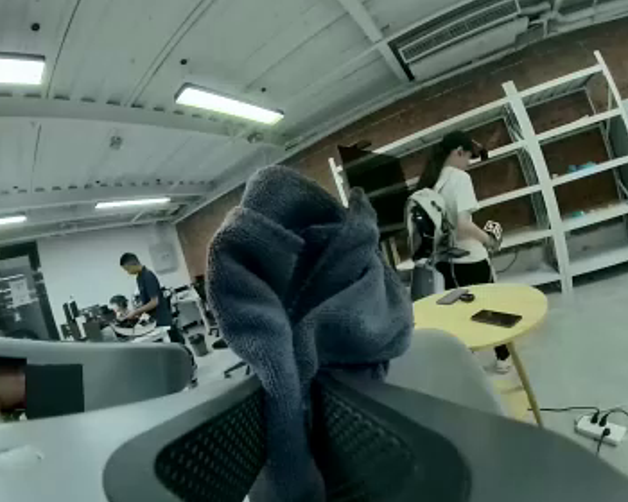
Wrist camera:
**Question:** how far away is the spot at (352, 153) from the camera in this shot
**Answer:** 177.7 centimeters

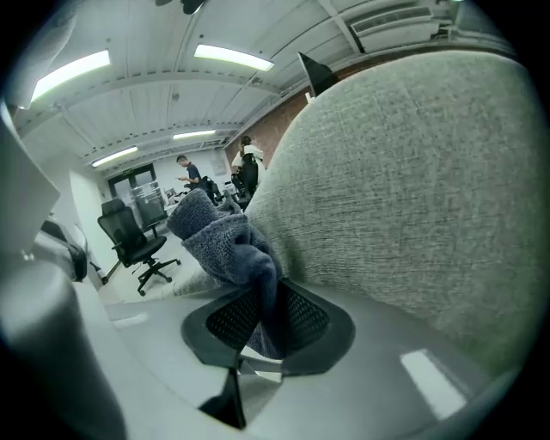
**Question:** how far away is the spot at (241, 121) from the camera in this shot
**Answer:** 374.1 centimeters

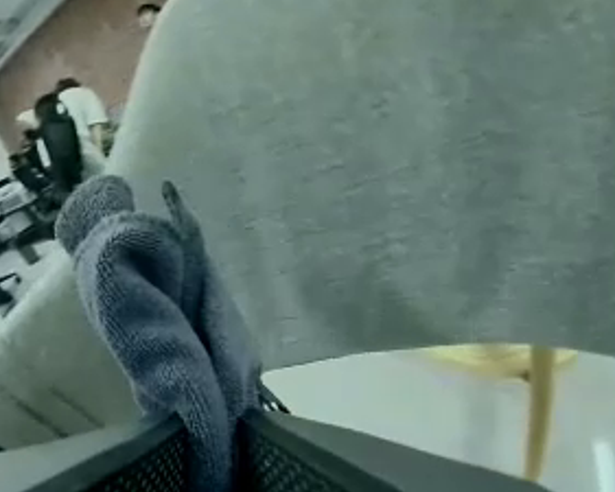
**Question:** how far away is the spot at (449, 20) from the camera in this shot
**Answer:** 13.2 centimeters

